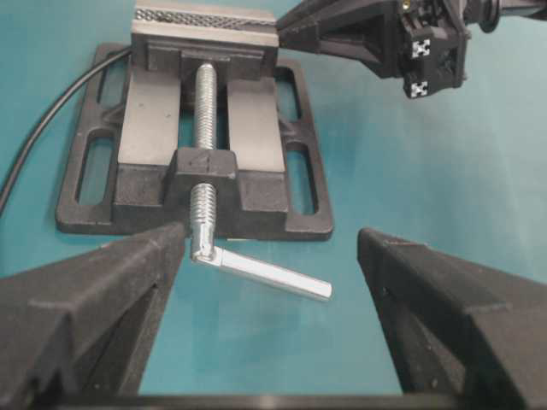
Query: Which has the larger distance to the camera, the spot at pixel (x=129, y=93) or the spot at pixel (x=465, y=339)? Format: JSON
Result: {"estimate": "spot at pixel (x=129, y=93)"}
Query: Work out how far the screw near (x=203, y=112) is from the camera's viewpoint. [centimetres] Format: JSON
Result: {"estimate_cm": 34.1}
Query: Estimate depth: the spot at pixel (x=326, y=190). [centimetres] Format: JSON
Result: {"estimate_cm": 36.9}
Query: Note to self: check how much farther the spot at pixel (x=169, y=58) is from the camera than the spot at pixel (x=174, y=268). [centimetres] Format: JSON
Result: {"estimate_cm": 22.6}
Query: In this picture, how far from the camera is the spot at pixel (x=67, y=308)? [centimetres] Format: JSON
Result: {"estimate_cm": 9.0}
